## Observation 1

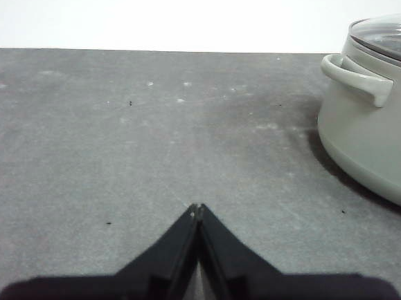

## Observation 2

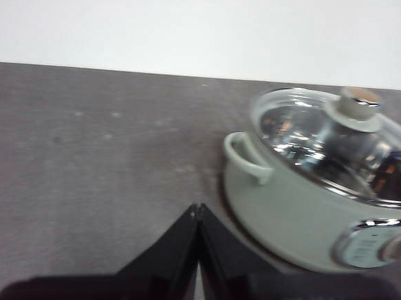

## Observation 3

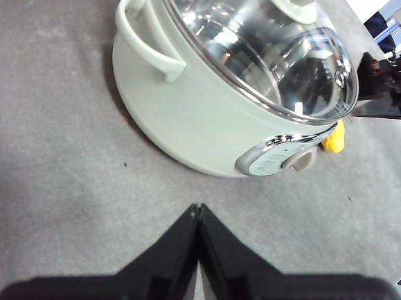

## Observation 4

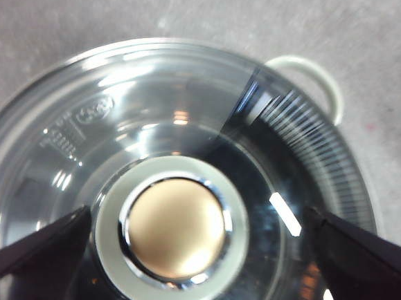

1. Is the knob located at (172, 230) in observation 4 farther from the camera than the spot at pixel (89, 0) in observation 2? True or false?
False.
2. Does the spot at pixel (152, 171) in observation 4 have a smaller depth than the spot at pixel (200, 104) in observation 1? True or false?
True.
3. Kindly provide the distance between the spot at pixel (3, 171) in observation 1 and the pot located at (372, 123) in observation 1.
36.4 cm.
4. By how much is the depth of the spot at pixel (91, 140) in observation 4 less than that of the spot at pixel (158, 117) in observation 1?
22.2 cm.
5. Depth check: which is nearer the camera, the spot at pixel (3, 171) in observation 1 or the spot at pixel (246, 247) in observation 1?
The spot at pixel (246, 247) in observation 1.
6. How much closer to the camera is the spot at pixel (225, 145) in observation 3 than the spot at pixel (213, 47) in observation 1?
43.6 cm.
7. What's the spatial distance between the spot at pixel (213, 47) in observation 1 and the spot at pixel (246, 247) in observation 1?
68.3 cm.
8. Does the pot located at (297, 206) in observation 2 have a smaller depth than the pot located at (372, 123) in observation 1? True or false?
False.
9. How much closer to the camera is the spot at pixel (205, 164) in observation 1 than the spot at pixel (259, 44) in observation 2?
42.8 cm.
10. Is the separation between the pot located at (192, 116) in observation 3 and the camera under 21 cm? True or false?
False.
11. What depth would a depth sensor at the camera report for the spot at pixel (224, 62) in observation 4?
21.6 cm.
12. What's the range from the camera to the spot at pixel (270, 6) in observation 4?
39.8 cm.
